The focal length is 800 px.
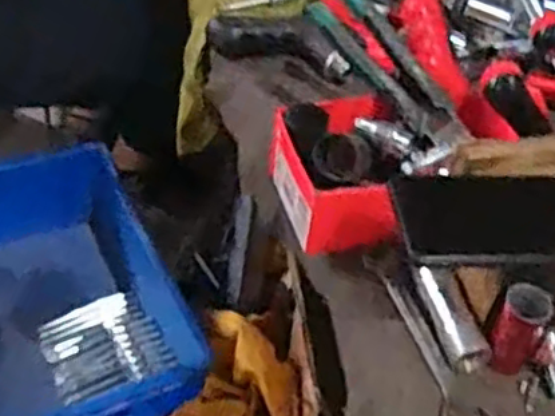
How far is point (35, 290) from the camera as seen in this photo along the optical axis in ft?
3.613

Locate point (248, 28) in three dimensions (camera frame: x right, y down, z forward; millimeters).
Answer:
(-27, -168, 748)

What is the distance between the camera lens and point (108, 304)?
1.091 metres

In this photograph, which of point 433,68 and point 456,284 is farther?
point 433,68

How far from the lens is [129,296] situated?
1099 millimetres

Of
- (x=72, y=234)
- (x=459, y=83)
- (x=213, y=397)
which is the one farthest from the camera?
(x=72, y=234)

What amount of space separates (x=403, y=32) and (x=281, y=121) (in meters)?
0.208

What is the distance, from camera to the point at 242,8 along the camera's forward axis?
818mm

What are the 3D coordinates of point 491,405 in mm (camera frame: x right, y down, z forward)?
(137, 127, 505)

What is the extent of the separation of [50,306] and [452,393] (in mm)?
709

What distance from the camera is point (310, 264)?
597 millimetres

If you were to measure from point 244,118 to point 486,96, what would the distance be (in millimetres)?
223

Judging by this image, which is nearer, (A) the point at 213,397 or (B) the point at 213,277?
(A) the point at 213,397

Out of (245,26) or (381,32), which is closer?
(381,32)

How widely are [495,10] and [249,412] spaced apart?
1.711ft

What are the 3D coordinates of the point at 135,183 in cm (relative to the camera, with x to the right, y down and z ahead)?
(-22.4, -3.9, 128.8)

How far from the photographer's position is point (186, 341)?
995mm

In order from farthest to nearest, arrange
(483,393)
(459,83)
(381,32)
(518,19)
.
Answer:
(518,19)
(459,83)
(381,32)
(483,393)

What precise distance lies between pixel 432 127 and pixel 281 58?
7.58 inches

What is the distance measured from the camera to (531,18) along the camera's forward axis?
0.791m

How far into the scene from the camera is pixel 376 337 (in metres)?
0.554

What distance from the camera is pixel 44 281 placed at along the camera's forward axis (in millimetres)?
1115
